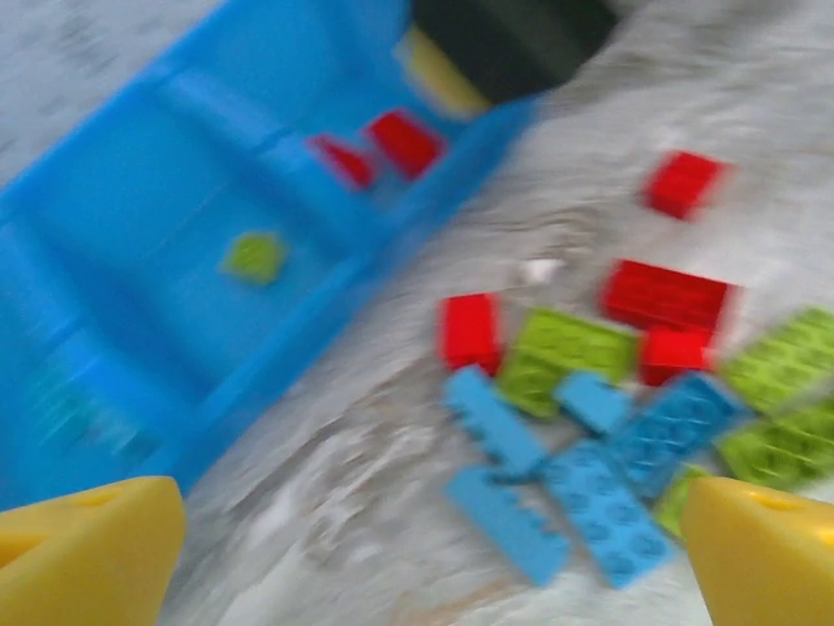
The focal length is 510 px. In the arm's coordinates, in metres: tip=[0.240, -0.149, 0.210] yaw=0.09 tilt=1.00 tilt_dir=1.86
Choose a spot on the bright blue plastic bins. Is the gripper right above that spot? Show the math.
Bright blue plastic bins: at (157, 262)
Where the gripper would land: (539, 566)
Offset right in the image ≈ -0.301 m
Offset up in the image ≈ 0.241 m
Image right, in the arm's axes = (cos(yaw), sin(yaw)) = (cos(0.09), sin(0.09)) = (0.996, 0.090)
Image up, in the arm's axes = (-sin(yaw), cos(yaw)) = (-0.090, 0.996)
Move = offset right · image right + offset up · image up = -0.301 · (0.996, 0.090) + 0.241 · (-0.090, 0.996) = (-0.321, 0.213) m
New position = tip + move = (0.240, -0.149) + (-0.321, 0.213) = (-0.081, 0.064) m
Distance to move = √((-0.321)² + 0.213²) = 0.385 m
Lined up (within 0.02 m)? 0.385 ≥ 0.02, so no
